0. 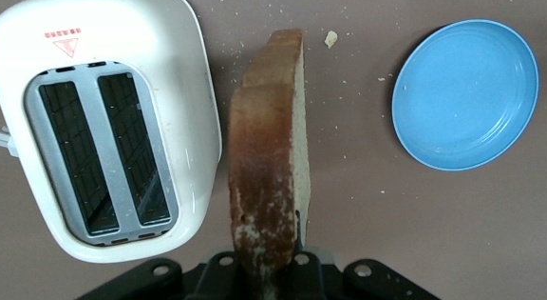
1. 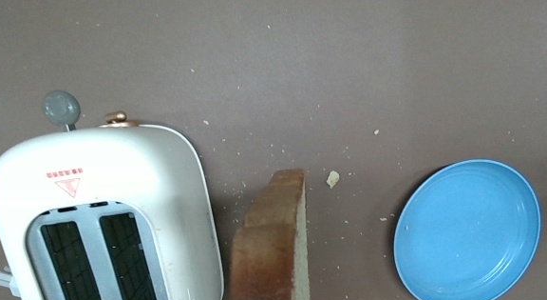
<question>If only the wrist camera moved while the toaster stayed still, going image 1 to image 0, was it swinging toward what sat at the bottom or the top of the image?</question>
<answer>the bottom</answer>
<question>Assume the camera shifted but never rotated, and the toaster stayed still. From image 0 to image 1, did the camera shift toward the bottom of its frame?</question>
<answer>no</answer>
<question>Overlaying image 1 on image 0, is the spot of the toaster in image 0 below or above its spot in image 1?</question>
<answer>above</answer>
